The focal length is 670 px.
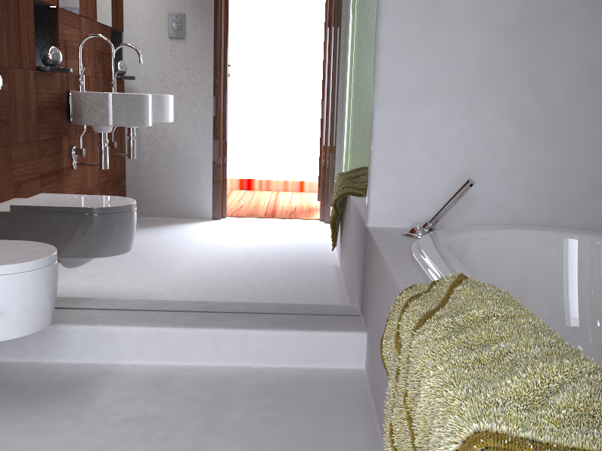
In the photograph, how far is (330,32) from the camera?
7.20ft

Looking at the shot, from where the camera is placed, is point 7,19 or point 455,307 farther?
point 7,19

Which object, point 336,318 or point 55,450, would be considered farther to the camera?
point 336,318

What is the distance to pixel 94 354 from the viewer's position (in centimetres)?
223

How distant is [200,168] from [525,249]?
1.12 metres

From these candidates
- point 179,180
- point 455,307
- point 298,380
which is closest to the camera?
point 455,307

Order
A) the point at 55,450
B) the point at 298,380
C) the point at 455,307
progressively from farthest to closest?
the point at 298,380, the point at 55,450, the point at 455,307

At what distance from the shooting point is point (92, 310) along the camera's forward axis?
236 cm

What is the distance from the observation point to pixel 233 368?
221cm

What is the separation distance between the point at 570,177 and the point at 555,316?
502 millimetres

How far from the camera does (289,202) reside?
230 cm

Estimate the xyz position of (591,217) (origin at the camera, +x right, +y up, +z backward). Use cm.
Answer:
(103, 3, -233)

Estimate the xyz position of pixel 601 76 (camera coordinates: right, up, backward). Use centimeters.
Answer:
(102, 51, -224)

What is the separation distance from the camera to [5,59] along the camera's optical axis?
2.21 metres

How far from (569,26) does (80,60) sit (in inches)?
63.6

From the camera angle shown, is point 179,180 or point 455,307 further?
point 179,180

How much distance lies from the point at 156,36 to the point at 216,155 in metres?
0.42

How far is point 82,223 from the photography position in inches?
90.9

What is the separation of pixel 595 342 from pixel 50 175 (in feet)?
6.10

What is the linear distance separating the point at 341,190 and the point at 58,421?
1117 mm

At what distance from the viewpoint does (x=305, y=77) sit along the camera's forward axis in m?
2.22

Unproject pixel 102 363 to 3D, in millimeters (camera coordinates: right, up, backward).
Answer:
(-648, -453, -2225)

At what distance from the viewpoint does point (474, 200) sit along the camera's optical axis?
2318mm
